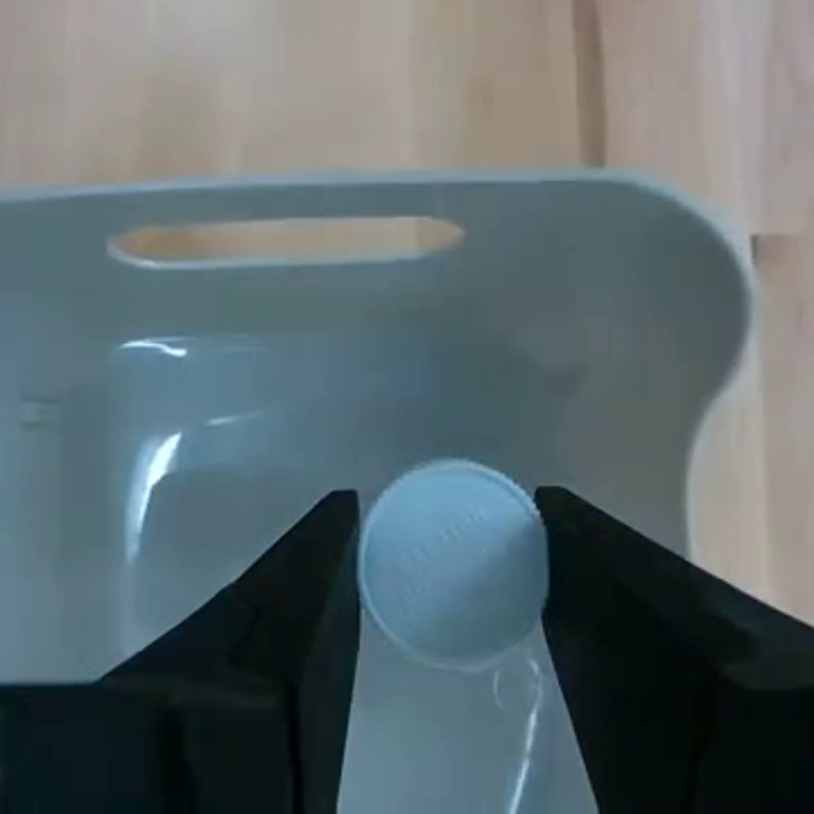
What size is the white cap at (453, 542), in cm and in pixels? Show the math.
Physical size ≈ 2.3 cm
Endpoints: (453, 460), (453, 665)
Size in pixels = 665 − 460 = 205 px
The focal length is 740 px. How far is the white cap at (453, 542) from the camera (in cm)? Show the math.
Depth = focal length × physical size / size in pixels = 740 × 2.3 / 205 = 8.3 cm
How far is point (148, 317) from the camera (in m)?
0.140
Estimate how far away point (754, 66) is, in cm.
18.5
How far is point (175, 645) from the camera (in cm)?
6.3
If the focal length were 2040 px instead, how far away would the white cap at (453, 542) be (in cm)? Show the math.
Depth = focal length × physical size / size in pixels = 2040 × 2.3 / 205 = 22.9 cm
